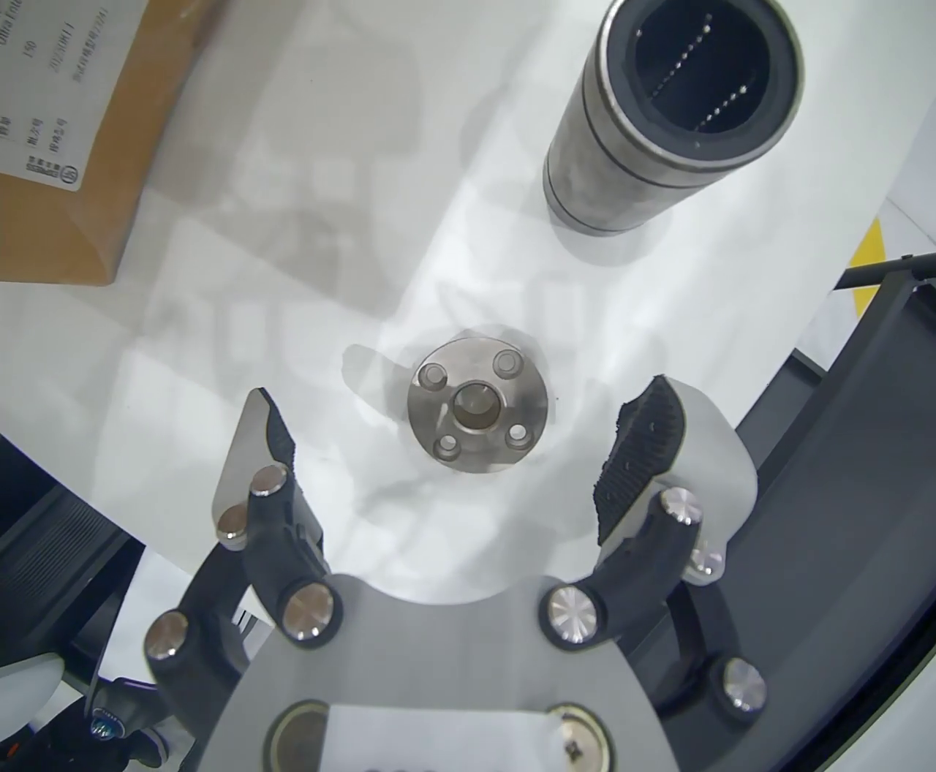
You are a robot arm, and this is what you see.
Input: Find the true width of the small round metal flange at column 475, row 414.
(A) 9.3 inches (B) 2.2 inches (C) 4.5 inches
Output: B
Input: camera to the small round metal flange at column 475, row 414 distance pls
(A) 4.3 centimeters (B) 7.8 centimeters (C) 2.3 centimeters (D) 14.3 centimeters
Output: D
